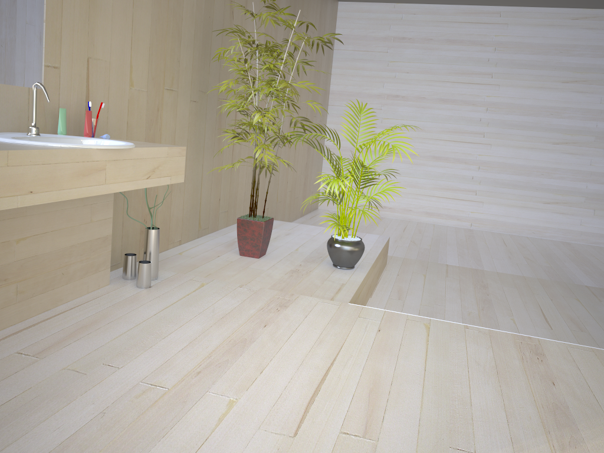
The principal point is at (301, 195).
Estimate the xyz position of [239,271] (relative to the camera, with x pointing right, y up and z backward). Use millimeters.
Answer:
(-387, -475, -3246)

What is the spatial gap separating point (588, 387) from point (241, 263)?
2.07 meters

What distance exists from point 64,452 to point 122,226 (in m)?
1.78

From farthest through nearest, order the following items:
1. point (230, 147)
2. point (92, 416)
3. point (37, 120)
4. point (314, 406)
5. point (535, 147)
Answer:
1. point (535, 147)
2. point (230, 147)
3. point (37, 120)
4. point (314, 406)
5. point (92, 416)

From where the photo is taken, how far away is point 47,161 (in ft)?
5.55

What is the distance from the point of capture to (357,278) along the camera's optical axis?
10.9ft

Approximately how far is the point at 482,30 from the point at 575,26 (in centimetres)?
114

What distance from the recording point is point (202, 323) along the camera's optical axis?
2370 mm

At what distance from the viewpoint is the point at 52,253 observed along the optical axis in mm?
2332

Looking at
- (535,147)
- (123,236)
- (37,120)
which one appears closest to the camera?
(37,120)

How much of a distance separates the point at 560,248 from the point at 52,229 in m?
6.03

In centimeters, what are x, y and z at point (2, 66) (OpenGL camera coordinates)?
(-122, 52, -212)

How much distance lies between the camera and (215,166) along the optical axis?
4.19 metres

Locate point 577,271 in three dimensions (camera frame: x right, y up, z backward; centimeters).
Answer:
(279, -78, -529)

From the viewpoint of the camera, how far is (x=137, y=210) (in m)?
3.18

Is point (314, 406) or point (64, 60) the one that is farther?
point (64, 60)

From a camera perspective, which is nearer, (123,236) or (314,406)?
(314,406)

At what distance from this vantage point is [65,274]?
243cm

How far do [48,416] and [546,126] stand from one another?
22.6ft

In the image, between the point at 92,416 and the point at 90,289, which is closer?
the point at 92,416

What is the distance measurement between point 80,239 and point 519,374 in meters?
2.06

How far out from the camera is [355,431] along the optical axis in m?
1.63

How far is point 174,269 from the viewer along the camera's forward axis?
10.4 ft
